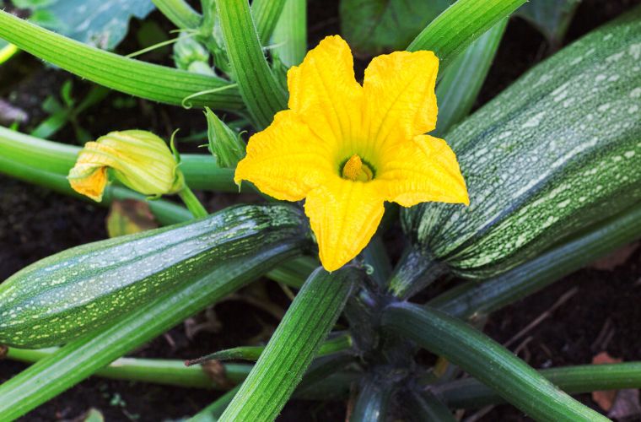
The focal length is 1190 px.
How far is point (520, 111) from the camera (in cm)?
86.3
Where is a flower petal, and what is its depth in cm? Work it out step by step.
Pixel: (327, 91)
Endpoints: (320, 41), (336, 143)
Size in pixels = √((336 - 320)² + (143 - 41)²) = 103 px
True size ≈ 5.9 cm
Distance from the camera = focal length · true size / size in pixels = 1190 · 5.9 / 103 = 68.2 cm
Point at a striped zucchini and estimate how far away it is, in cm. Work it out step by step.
Pixel: (544, 157)
Endpoints: (392, 289), (640, 8)
Size in pixels = √((640 - 392)² + (289 - 8)²) = 375 px
True size ≈ 26.6 cm
Distance from the camera = focal length · true size / size in pixels = 1190 · 26.6 / 375 = 84.4 cm
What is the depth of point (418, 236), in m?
0.849
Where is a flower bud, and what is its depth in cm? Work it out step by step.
Pixel: (126, 165)
Endpoints: (71, 169), (177, 165)
Size in pixels = √((177 - 71)² + (169 - 165)²) = 106 px
True size ≈ 6.7 cm
Distance from the camera = focal length · true size / size in pixels = 1190 · 6.7 / 106 = 75.2 cm
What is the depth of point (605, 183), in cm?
84.6
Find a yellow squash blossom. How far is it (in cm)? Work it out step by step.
Pixel: (354, 145)
Endpoints: (300, 199), (437, 59)
Size in pixels = √((437 - 300)² + (199 - 59)²) = 196 px
True size ≈ 11.1 cm
Distance from the camera = focal length · true size / size in pixels = 1190 · 11.1 / 196 = 67.4 cm
